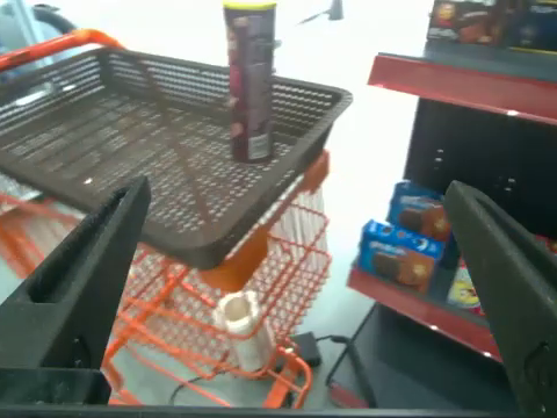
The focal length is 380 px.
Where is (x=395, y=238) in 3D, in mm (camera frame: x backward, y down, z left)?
(-630, 49, -189)

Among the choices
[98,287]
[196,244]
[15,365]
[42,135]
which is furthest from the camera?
[42,135]

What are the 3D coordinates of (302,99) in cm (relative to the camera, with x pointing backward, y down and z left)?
(-54.4, -15.5, -3.3)

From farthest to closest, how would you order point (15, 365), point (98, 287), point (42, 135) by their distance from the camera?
point (42, 135) → point (98, 287) → point (15, 365)

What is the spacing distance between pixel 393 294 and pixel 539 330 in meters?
0.618

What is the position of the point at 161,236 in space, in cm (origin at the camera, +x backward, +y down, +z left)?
(-33.2, 2.4, 10.3)

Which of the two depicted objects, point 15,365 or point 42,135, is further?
point 42,135

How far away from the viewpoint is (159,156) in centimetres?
55.8

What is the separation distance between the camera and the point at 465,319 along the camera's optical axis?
2.012 feet

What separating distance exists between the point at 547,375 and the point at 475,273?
0.034 m

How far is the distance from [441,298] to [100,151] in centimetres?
59.2

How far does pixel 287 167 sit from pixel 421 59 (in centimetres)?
21.2

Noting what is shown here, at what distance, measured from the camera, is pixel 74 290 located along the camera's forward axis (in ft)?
0.256

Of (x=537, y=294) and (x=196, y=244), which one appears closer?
(x=537, y=294)

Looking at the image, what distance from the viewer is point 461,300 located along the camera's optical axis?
62.9cm

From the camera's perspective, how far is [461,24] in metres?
0.486

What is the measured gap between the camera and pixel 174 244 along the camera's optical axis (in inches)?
12.82

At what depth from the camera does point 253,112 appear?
18.13 inches

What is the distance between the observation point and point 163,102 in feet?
2.156

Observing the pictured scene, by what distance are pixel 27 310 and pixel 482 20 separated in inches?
21.95

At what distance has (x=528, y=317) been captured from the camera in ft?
0.283

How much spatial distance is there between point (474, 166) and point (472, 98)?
0.828 feet

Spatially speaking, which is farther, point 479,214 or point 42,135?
point 42,135
